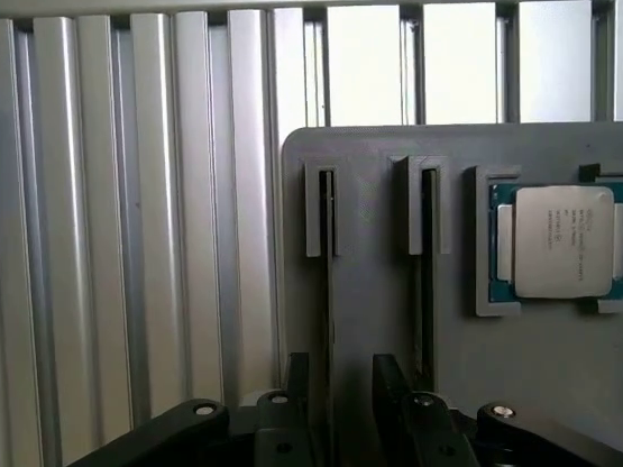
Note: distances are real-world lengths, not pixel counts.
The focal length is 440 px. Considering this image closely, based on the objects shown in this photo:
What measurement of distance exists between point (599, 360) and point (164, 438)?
0.18 meters

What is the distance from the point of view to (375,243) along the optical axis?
181 mm

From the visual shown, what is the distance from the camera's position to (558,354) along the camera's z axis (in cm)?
18.3

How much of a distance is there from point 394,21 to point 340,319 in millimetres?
127

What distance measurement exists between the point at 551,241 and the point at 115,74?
192mm

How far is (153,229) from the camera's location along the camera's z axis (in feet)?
0.62

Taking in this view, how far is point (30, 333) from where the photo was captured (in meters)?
0.19

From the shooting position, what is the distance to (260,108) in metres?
0.19

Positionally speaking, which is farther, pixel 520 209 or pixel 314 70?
pixel 314 70

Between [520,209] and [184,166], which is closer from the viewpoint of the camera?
[520,209]

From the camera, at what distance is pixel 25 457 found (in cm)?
19.2

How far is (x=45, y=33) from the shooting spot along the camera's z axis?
0.19 meters

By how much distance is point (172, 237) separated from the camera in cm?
19.0

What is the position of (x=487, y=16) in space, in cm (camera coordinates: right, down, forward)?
(7.4, -9.2, 18.8)

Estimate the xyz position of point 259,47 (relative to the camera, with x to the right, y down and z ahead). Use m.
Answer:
(-0.022, -0.079, 0.188)

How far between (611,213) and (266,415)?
0.490 ft

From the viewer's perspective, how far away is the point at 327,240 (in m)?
0.17

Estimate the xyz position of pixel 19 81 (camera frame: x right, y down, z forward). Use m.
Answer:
(-0.127, -0.066, 0.189)

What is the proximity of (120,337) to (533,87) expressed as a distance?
0.682 feet

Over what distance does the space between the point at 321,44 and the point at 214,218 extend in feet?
0.29

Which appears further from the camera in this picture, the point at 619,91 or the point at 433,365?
the point at 619,91
